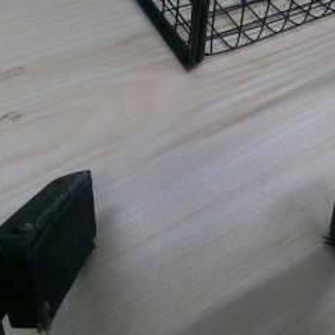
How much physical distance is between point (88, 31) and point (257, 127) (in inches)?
4.83

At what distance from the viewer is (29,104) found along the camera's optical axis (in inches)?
6.60

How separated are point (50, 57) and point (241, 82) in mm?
114

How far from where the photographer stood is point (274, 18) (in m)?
0.192

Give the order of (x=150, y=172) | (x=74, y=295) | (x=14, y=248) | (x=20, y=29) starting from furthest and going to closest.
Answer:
(x=20, y=29) → (x=150, y=172) → (x=74, y=295) → (x=14, y=248)

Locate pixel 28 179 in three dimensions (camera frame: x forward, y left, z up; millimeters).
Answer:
(145, 64, -6)

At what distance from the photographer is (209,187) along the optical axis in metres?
0.142

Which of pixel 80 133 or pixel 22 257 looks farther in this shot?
pixel 80 133

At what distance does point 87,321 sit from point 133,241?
3.4 cm

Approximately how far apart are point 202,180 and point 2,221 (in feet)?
0.291

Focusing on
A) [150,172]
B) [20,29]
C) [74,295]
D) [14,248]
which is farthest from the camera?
[20,29]

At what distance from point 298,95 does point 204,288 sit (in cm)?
11.6

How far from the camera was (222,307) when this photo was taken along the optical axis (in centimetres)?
11.7

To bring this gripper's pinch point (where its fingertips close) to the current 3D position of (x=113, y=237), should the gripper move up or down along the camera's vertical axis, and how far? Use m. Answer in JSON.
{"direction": "down", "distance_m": 0.023}

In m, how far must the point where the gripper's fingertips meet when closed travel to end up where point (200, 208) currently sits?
0.027

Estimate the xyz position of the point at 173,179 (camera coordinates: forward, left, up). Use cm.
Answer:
(14.4, -0.3, -0.6)

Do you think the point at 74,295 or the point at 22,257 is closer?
the point at 22,257

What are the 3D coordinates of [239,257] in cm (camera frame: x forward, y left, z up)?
(12.6, -3.1, -3.8)

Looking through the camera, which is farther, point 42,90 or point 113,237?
point 42,90

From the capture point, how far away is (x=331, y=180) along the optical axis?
0.462 feet

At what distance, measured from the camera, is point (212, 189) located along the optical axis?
14.1 centimetres

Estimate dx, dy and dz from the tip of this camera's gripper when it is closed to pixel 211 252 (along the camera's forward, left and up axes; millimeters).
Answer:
(15, -2, -28)

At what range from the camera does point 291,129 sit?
15.6cm

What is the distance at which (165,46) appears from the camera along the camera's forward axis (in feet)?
0.610

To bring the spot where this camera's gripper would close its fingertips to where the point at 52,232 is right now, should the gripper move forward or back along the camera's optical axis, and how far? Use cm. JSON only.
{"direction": "back", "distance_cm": 4.0}

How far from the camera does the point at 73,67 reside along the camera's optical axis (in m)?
0.180

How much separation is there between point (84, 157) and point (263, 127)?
0.092 meters
